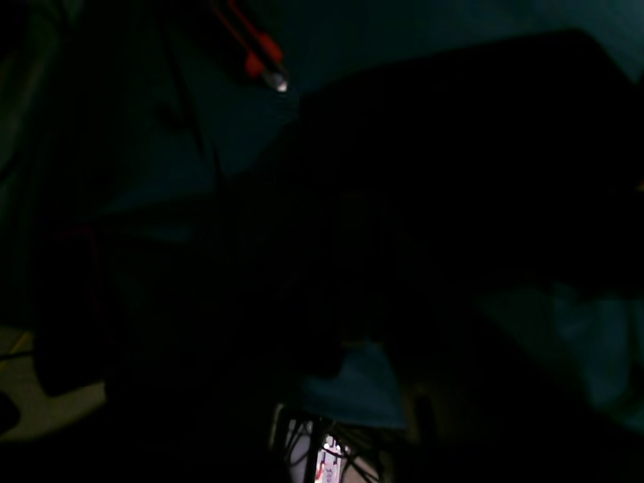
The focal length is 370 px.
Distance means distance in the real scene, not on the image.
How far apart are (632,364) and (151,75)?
1.389ft

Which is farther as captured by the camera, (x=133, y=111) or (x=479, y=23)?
(x=479, y=23)

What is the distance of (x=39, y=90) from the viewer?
0.753ft

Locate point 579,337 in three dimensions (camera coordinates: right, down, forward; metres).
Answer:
(0.206, 0.077, 0.274)

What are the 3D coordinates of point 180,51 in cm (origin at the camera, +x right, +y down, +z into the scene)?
(-9.7, -13.1, 26.2)

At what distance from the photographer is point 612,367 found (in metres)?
0.271

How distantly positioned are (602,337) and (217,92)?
351mm

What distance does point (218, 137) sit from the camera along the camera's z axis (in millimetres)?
251

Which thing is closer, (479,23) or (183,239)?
(183,239)

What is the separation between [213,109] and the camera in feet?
0.840

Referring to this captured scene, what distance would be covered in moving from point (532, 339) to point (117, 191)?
1.005 ft

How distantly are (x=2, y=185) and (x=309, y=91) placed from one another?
196 millimetres

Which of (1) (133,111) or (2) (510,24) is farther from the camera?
(2) (510,24)

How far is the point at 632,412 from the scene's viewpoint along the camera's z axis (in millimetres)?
266

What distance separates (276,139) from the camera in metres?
0.260

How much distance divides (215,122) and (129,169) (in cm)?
6.2

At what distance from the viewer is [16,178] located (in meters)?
0.211

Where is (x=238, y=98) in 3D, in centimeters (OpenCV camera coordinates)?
(-5.8, -10.0, 26.2)

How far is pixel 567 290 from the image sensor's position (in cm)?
28.5

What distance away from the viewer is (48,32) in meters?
0.243

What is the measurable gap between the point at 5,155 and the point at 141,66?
0.316 feet
